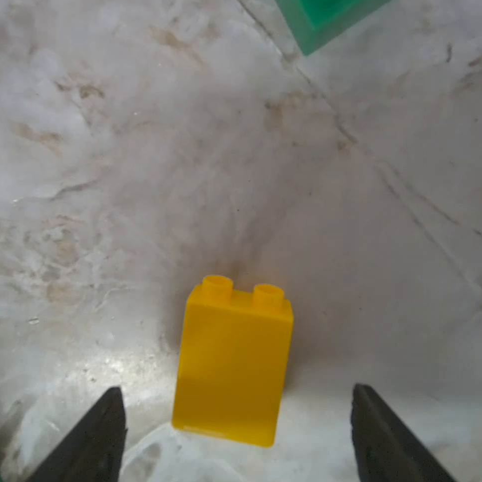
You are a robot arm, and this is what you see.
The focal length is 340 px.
Q: Sideways and up-down adjustment to point the claw at the yellow brick? (Unit: inches)
A: left 0.1 in and up 0.5 in
Q: depth from camera for the yellow brick
(Unit: inches)
A: roughly 3.9 in
